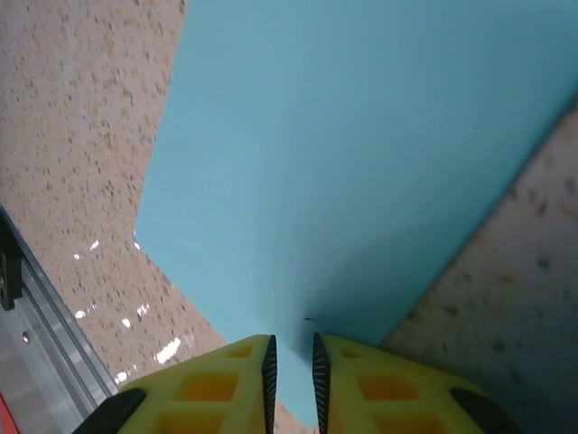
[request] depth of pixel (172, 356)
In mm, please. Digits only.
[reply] 147
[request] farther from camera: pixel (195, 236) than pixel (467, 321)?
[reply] Yep.
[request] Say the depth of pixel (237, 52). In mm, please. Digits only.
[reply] 92
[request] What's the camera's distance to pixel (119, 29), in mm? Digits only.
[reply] 123
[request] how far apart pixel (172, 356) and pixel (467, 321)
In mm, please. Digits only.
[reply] 120
